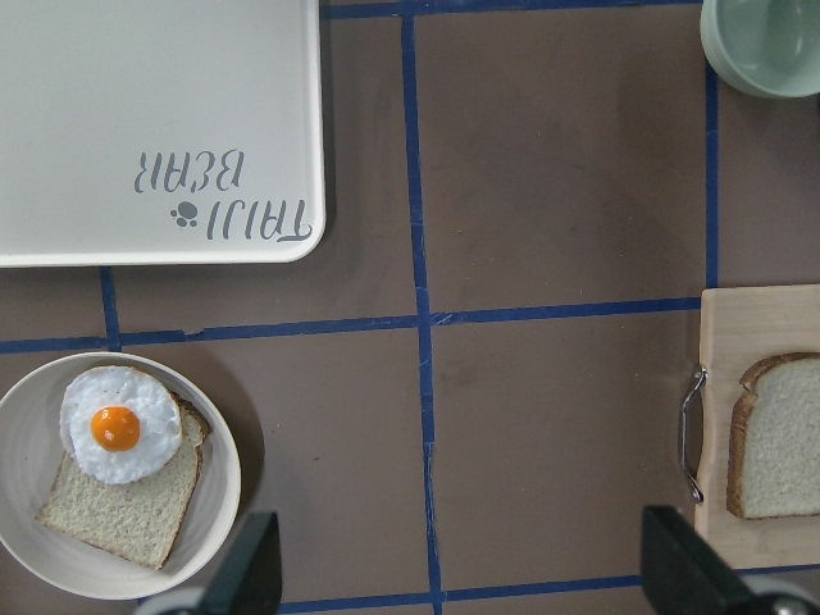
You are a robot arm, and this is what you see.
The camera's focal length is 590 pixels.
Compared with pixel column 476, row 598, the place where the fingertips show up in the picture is higher.
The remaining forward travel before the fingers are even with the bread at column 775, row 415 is 307 mm.
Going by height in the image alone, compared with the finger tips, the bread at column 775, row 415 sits higher.
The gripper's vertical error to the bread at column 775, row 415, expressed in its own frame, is 57 mm down.
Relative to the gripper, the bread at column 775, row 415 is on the right.
